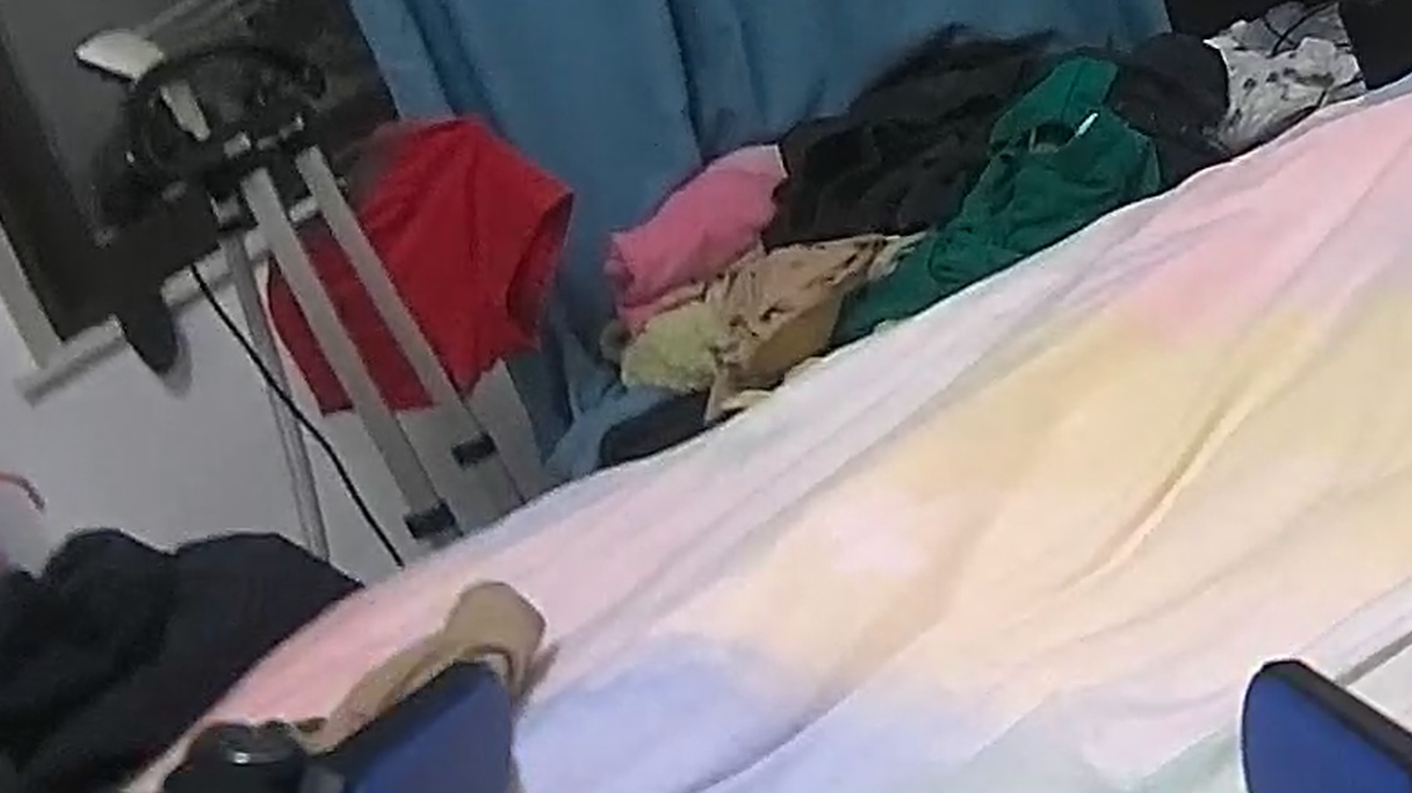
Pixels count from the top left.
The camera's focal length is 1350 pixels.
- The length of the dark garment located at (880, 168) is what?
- 1.3 feet.
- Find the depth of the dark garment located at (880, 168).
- The depth is 5.0 feet.
